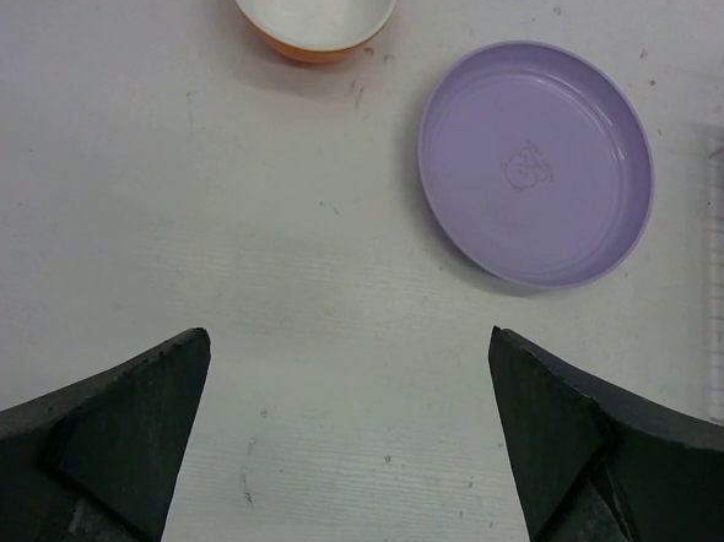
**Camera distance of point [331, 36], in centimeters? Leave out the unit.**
37.2

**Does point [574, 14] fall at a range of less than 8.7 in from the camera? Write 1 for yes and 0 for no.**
0

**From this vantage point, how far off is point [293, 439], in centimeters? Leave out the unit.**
32.4

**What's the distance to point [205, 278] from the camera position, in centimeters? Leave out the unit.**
33.2

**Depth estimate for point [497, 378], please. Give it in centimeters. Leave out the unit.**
13.7

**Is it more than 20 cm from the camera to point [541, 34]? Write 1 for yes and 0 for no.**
1

